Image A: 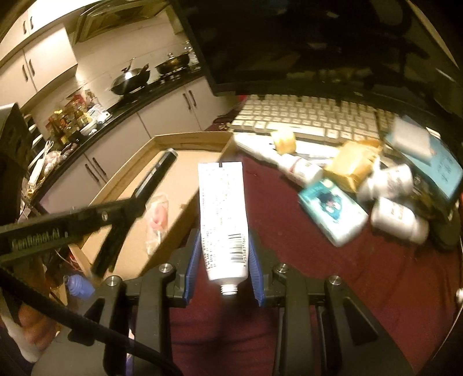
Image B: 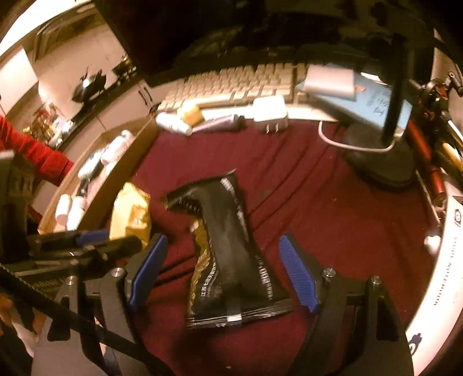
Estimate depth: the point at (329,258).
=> 11.5 centimetres
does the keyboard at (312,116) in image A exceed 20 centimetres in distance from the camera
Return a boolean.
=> true
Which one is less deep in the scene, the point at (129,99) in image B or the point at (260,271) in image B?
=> the point at (260,271) in image B
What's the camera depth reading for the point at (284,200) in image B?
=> 16.1 centimetres
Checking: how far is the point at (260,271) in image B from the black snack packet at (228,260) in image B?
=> 2.3 centimetres
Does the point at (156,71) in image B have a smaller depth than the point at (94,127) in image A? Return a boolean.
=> true
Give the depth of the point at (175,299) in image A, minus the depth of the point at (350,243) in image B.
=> -5.2 centimetres
